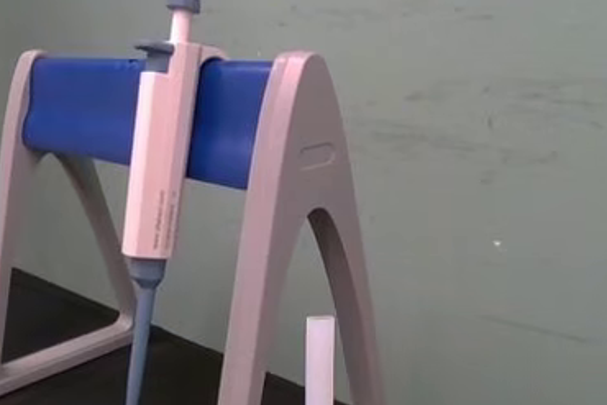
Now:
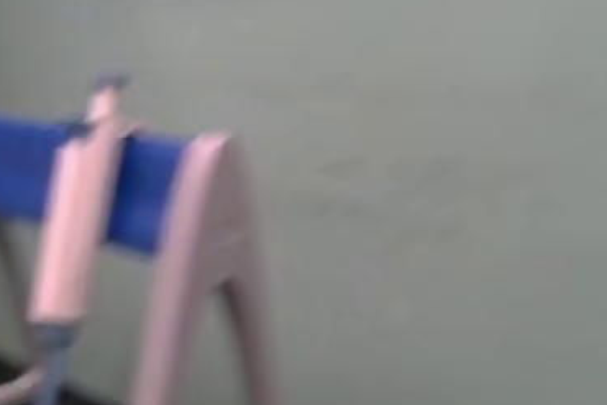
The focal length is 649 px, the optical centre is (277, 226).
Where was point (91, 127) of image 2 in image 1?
[166, 53]
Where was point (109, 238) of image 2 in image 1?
[190, 175]
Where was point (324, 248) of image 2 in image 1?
[413, 184]
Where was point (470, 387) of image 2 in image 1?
[576, 326]
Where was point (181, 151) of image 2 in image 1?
[264, 72]
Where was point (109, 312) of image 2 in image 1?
[194, 260]
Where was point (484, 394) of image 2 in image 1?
[593, 332]
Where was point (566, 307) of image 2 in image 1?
out of view
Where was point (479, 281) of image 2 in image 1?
[587, 211]
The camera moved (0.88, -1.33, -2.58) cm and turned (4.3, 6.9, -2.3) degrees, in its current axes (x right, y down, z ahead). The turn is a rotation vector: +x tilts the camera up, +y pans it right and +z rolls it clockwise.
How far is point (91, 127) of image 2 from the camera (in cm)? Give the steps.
In image 1: (166, 53)
Lens distortion: small
Without the rotation = (166, 53) rotated by (-4.3, -6.9, 2.3) degrees = (92, 94)
Parallax in y = 94 - 127 = -33 px
Pixels from centre = 94 - 226 = -132 px
Depth = (focal length · move down - pixels from centre · move ahead) / parallax = (649 · (-1.33) - (-132) · (-2.58)) / (-33) = (-863.17 - 340.56) / (-33) = -1203.73 / (-33) = 36.5 cm
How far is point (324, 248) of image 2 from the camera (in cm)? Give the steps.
In image 1: (413, 184)
Lens distortion: small
Without the rotation = (413, 184) rotated by (-4.3, -6.9, 2.3) degrees = (333, 237)
Parallax in y = 237 - 248 = -11 px
Pixels from centre = 237 - 226 = 11 px
Depth = (focal length · move down - pixels from centre · move ahead) / parallax = (649 · (-1.33) - 11 · (-2.58)) / (-11) = (-863.17 - (-28.38)) / (-11) = -834.79 / (-11) = 75.9 cm
